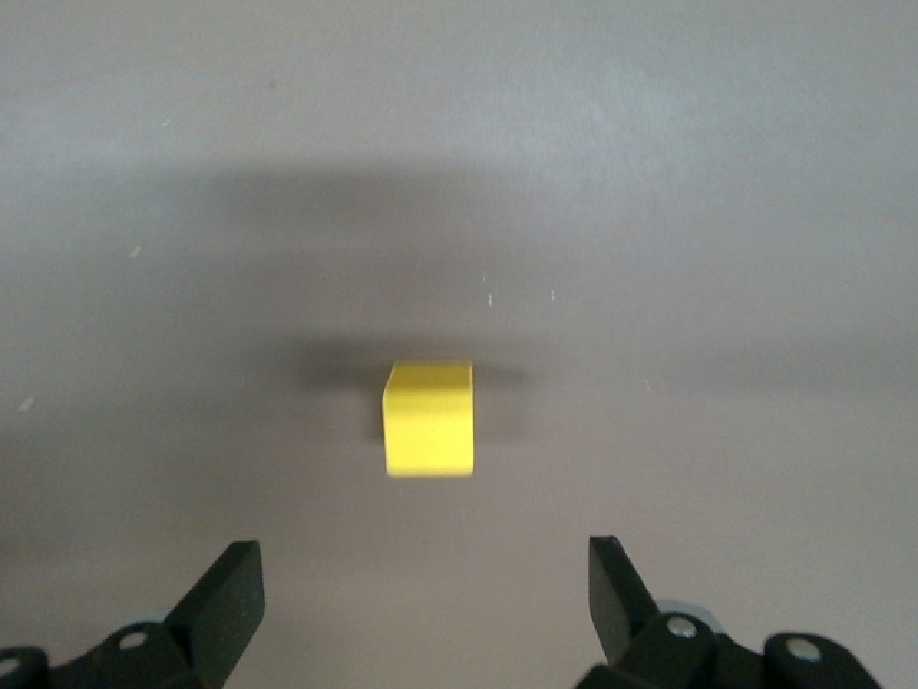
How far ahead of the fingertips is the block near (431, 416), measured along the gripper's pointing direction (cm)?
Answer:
Approximately 13.8cm
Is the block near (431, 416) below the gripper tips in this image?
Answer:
No
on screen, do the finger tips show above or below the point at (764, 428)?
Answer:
Below
